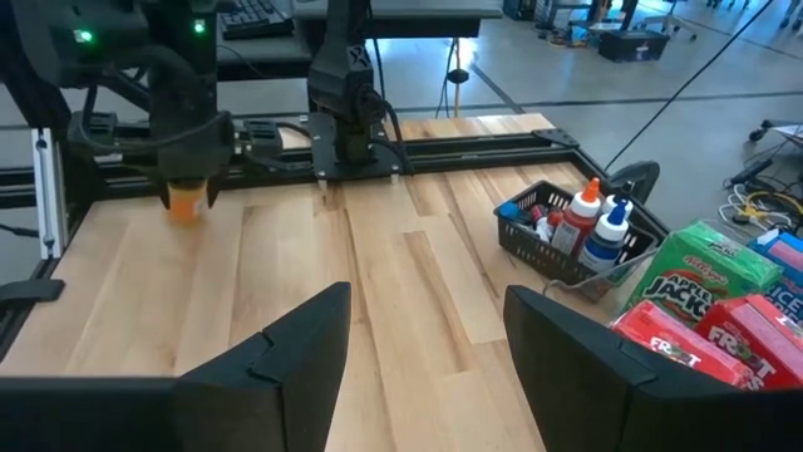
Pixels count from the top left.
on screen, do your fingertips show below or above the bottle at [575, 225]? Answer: below
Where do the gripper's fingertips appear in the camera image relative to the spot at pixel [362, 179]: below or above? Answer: below
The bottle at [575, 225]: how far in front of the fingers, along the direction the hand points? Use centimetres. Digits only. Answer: 31.9
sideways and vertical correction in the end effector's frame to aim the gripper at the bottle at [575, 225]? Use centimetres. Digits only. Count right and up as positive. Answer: [18.0, -9.6]
